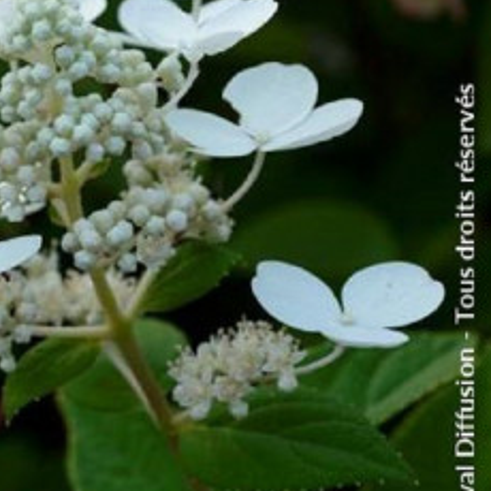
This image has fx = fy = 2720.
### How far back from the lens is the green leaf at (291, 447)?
Depth: 48.7 cm.

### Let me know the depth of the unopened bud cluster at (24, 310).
Depth: 48.3 cm.

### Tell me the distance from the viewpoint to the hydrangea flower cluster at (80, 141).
It's roughly 46.1 cm from the lens.

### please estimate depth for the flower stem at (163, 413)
Approximately 49.9 cm.

